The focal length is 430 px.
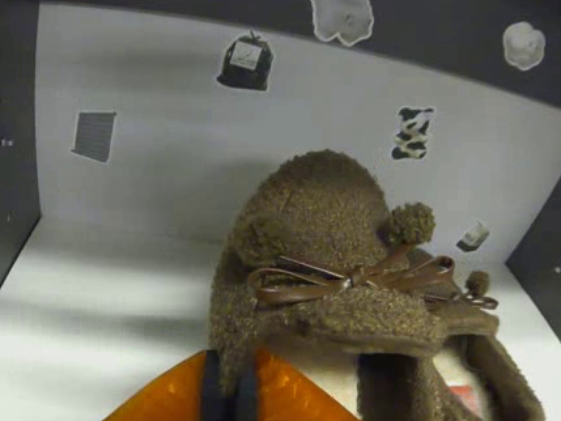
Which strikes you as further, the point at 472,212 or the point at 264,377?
the point at 472,212

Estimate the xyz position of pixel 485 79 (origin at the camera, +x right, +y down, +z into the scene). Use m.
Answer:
(0.180, -0.120, 0.311)

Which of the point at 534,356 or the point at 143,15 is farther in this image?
the point at 534,356

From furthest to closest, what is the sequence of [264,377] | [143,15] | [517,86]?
[517,86]
[143,15]
[264,377]

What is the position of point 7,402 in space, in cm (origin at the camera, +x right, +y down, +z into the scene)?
(-16.5, 14.7, 19.9)

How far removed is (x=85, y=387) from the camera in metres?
0.237

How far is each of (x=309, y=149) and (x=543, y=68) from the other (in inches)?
9.43

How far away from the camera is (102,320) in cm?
28.0

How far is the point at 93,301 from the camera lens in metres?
0.290

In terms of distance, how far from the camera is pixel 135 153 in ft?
1.034

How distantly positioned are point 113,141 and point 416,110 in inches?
9.76

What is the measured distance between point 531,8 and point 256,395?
375mm

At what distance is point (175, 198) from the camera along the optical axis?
0.347 m

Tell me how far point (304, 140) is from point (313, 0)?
12.4 cm

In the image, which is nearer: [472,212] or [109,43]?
[109,43]

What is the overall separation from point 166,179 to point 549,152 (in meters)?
0.379

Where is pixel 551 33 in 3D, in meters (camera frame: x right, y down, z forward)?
(0.253, -0.168, 0.289)

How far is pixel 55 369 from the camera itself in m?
0.237

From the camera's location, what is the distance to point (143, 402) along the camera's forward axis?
3.91 inches

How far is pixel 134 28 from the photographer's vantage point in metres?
0.253

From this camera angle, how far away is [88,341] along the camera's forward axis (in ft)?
0.861

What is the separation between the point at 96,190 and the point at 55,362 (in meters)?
0.168

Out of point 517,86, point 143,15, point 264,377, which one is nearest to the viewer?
point 264,377
